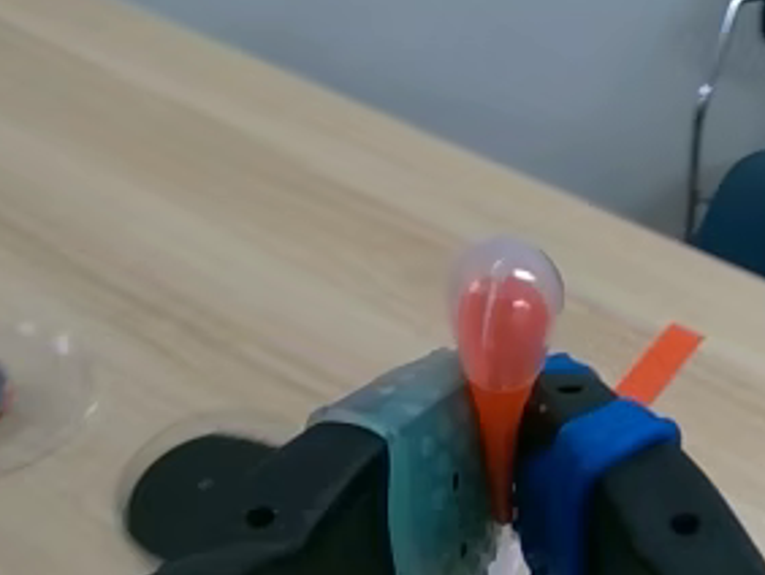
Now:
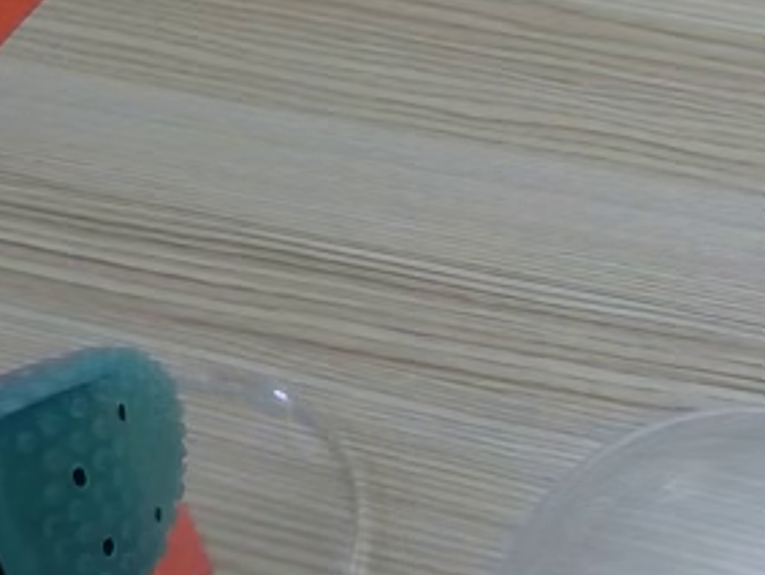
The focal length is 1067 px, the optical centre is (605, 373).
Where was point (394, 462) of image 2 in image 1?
out of view
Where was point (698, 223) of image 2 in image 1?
out of view
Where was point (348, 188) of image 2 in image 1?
out of view
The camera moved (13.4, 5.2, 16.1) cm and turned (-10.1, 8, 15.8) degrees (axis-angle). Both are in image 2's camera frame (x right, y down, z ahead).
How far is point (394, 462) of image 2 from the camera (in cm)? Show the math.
In image 1: out of view, so can't triangulate
Estimated depth ≈ 26.2 cm
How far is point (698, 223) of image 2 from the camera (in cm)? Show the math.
In image 1: out of view, so can't triangulate
Estimated depth ≈ 31.2 cm
